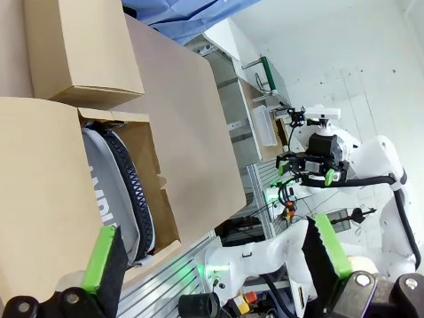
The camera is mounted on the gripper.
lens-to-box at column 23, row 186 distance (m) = 0.28
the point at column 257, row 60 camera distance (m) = 2.08
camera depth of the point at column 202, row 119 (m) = 1.03
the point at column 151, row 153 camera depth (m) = 0.57
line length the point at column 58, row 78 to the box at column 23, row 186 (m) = 0.19
